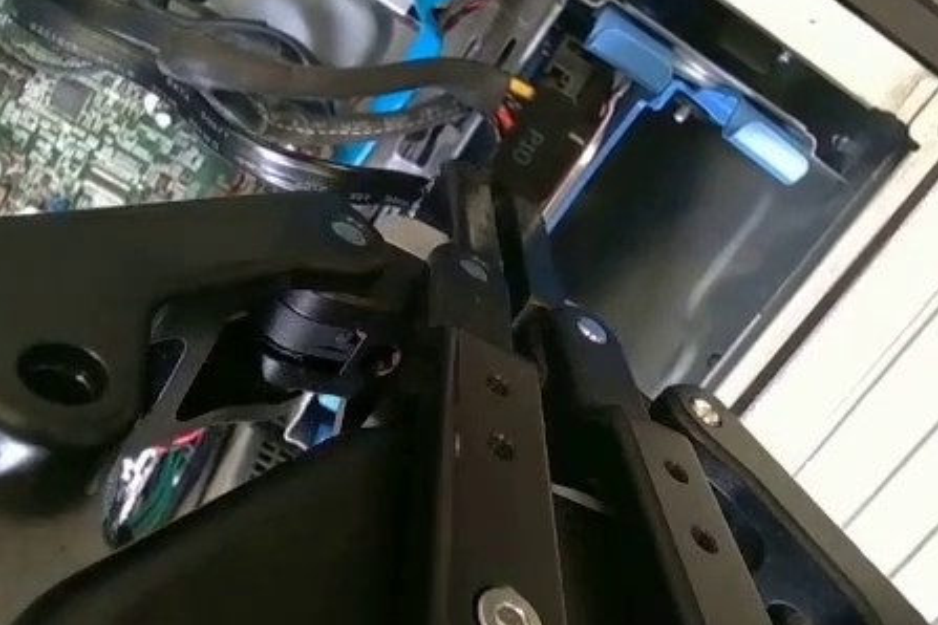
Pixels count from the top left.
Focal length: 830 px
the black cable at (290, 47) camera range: 28.4 cm
